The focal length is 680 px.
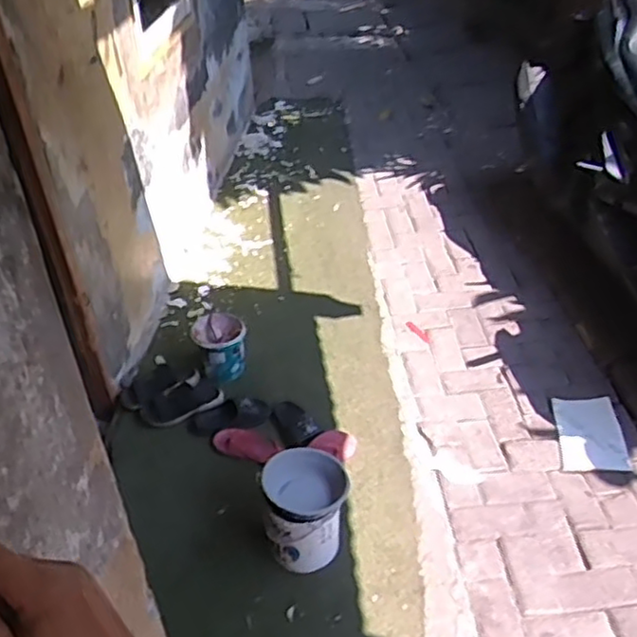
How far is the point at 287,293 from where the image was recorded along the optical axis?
2.72 metres

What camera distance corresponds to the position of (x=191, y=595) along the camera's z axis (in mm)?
1780

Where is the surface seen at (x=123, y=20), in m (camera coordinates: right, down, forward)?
(-0.663, -1.014, 2.312)

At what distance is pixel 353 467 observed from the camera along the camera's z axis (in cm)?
198.2

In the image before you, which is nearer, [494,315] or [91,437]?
[91,437]

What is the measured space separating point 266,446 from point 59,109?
111.8 cm

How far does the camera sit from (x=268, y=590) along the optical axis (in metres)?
1.69

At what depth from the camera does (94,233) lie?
6.809 ft

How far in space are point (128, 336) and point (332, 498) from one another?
42.04 inches

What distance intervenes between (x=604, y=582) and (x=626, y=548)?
120mm

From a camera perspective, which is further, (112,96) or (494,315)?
(494,315)

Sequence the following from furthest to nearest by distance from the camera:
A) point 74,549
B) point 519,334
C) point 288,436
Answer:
1. point 519,334
2. point 288,436
3. point 74,549

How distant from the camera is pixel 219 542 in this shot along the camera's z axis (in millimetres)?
1894

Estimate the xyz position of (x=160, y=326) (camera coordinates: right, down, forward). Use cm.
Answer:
(-59.2, 3.0, 254.8)

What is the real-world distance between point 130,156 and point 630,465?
1.91m

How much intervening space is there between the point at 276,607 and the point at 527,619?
61.5cm

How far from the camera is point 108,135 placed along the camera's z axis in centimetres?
217.7

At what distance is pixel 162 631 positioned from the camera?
1.18m

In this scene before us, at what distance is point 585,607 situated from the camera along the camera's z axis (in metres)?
1.74

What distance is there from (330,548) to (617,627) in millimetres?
740

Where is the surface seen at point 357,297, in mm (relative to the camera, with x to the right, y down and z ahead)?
(159, -86, 2742)

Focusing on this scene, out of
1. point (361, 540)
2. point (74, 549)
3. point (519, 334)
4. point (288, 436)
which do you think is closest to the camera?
point (74, 549)

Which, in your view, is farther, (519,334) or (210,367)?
(519,334)
